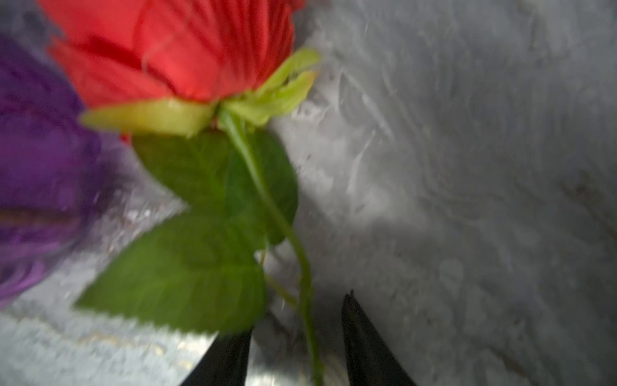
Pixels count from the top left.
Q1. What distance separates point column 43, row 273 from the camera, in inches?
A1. 3.6 inches.

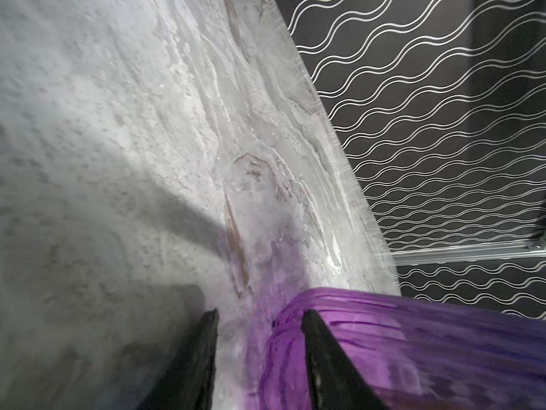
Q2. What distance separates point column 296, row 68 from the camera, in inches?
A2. 11.1 inches.

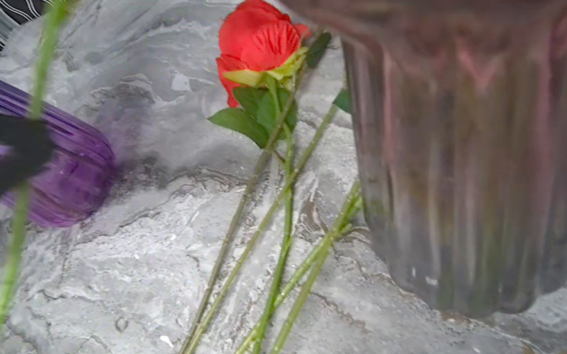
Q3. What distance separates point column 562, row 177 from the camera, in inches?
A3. 4.2 inches.

